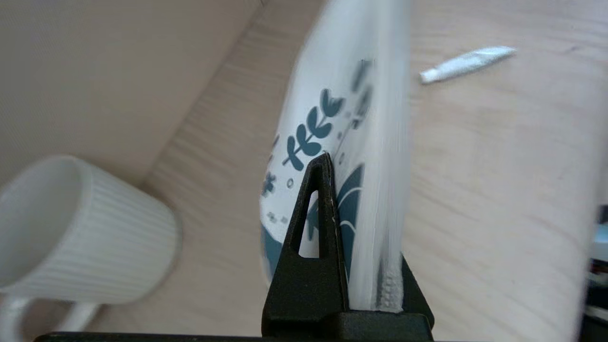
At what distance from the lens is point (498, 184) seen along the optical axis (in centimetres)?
21.7

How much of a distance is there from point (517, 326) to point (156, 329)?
25.1cm

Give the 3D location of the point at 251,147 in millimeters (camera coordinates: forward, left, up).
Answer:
(299, 52, 24)

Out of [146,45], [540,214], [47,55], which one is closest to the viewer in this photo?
[540,214]

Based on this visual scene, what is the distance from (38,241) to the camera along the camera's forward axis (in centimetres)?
21.6

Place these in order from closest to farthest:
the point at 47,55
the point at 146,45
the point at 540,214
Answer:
the point at 540,214
the point at 47,55
the point at 146,45

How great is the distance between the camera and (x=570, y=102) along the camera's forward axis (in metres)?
0.228

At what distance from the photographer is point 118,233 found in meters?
0.206

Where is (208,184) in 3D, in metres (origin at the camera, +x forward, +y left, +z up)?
(0.292, 0.092, -0.011)

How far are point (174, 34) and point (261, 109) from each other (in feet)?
0.369

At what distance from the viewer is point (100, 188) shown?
20.2 centimetres

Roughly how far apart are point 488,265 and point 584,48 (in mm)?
195

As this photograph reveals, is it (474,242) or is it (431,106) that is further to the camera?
(431,106)

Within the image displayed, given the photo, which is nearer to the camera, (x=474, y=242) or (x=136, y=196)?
(x=474, y=242)

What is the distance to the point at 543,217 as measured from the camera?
0.200 m

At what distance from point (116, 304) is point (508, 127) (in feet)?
1.091

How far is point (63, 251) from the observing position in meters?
0.174

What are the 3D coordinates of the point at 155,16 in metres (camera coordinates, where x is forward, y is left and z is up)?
(0.283, 0.140, 0.145)

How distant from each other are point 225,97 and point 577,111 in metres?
0.312

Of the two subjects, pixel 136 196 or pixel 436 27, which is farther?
pixel 436 27

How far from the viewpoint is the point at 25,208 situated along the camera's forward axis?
214mm

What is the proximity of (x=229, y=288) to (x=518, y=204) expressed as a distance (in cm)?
21.8

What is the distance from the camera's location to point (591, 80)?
231 millimetres
